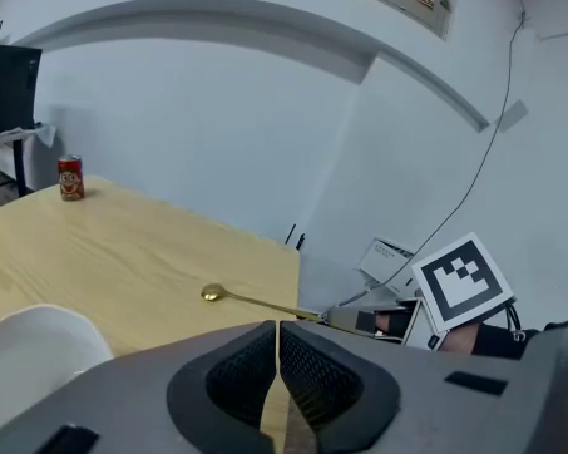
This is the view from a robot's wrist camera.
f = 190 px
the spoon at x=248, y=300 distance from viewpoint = 24 cm
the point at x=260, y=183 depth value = 91 cm
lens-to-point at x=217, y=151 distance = 85 cm
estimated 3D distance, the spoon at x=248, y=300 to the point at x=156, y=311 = 12 cm
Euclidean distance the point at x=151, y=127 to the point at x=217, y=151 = 40 cm
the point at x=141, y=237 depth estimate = 26 cm
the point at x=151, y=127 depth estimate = 79 cm
